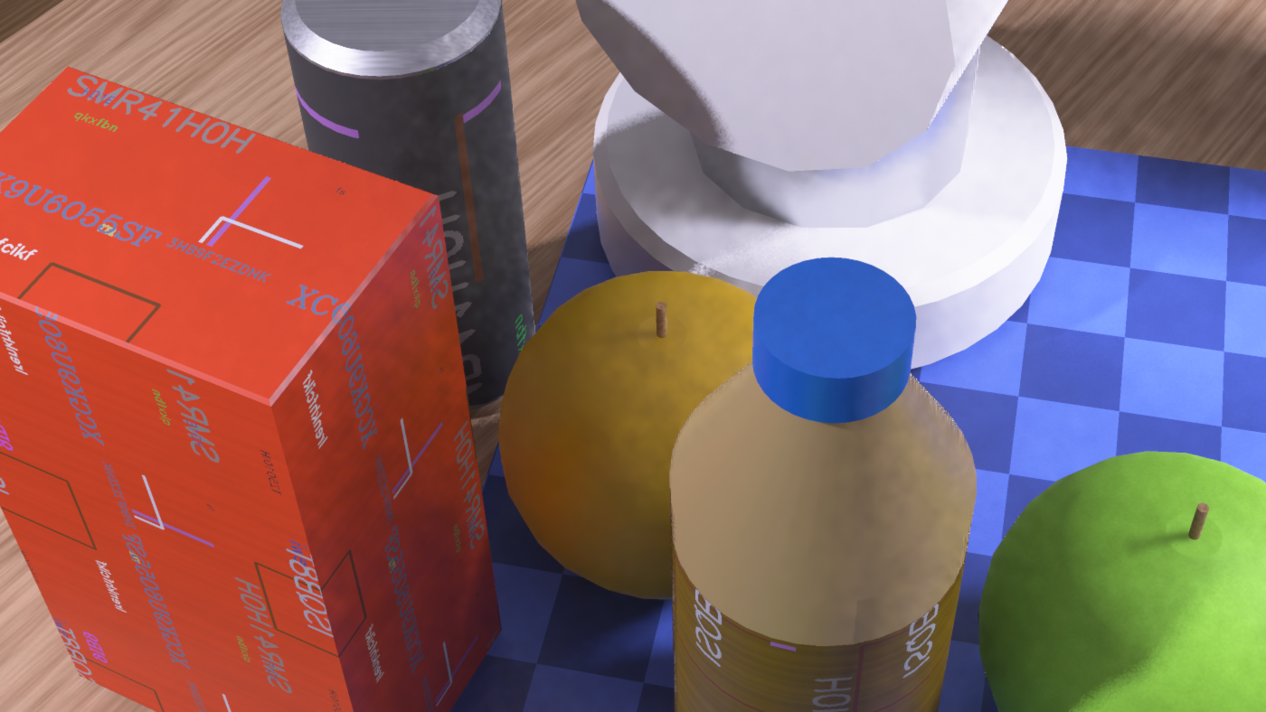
The image puts the can at (x=431, y=135) at a depth of 46.5 cm.
The box at (x=234, y=414) appears at a camera distance of 35.6 cm.
The camera sees the bottle at (x=819, y=510) at a depth of 36.8 cm.
Weighing the point at (x=290, y=498) against the point at (x=778, y=40) for camera distance, the nearer is the point at (x=290, y=498).
